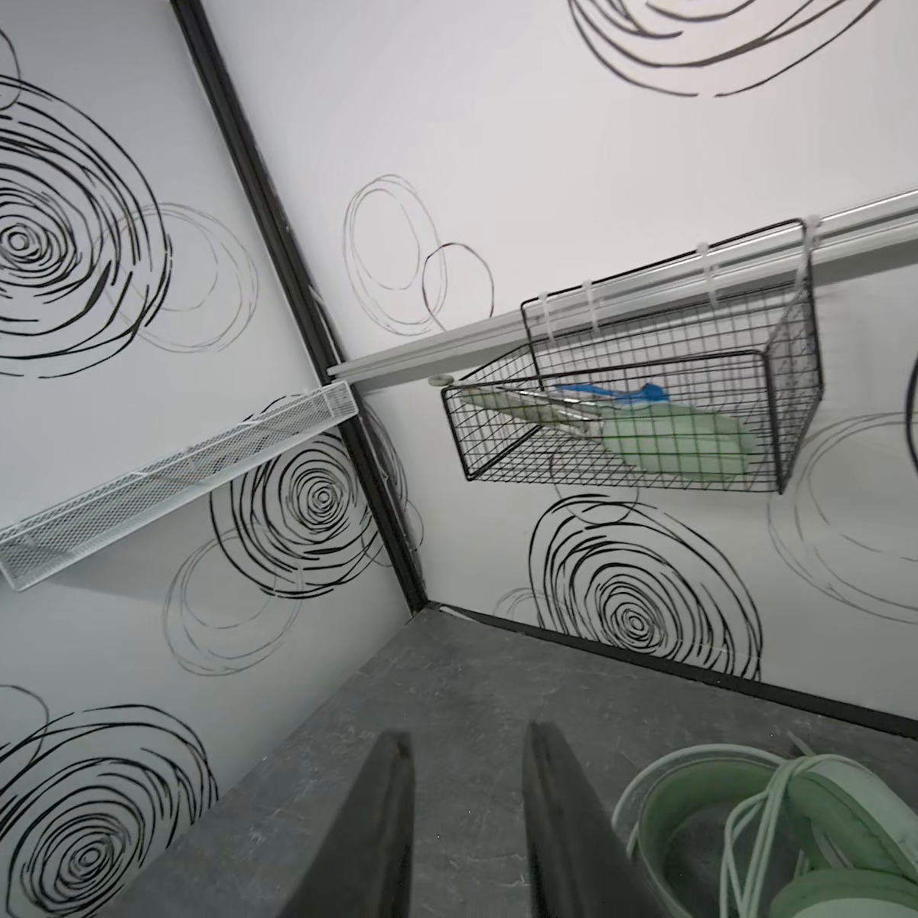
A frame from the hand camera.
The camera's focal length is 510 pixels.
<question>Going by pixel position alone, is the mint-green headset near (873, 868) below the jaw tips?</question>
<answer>Yes.</answer>
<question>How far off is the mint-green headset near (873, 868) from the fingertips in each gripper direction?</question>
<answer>Right 245 mm; down 255 mm; forward 105 mm.</answer>
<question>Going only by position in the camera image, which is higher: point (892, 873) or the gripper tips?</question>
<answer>The gripper tips.</answer>
